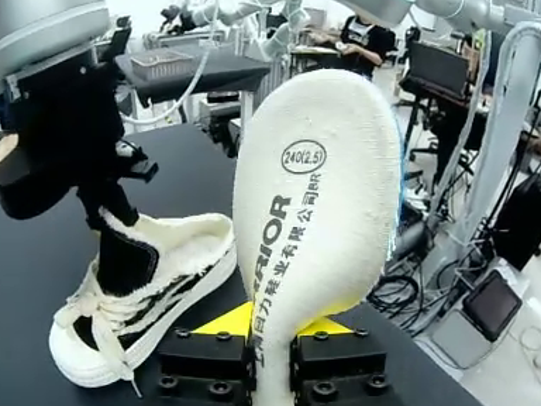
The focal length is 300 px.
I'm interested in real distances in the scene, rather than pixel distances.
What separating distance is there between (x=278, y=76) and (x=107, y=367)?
205.9 cm

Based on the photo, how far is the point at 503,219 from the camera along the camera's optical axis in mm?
1035

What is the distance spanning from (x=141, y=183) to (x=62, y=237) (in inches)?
7.54

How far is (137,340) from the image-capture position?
0.846ft

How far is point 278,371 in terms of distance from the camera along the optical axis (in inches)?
3.44

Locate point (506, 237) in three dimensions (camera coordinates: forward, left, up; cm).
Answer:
(101.6, -104.8, -16.0)

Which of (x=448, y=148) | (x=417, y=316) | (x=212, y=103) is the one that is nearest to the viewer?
(x=417, y=316)

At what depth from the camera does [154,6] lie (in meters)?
3.30

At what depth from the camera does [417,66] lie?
144.0 centimetres

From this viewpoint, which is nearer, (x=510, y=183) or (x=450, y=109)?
(x=510, y=183)

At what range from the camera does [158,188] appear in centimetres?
53.7

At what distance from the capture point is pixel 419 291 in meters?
1.06

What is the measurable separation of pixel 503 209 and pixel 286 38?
1603 mm

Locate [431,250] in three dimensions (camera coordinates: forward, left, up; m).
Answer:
(1.183, -0.719, -0.214)

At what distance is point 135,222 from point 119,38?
3.70 meters

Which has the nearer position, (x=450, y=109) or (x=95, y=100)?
(x=95, y=100)

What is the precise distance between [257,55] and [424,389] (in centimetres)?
211.2

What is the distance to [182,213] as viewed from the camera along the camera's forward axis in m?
0.48

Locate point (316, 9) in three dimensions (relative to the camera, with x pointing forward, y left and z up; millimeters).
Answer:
(4468, -807, 3454)

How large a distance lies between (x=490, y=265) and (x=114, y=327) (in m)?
1.27

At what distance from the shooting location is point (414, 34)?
10.154ft

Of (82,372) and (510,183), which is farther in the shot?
(510,183)

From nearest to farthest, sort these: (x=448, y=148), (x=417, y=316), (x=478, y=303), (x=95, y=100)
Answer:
(x=95, y=100) → (x=478, y=303) → (x=417, y=316) → (x=448, y=148)
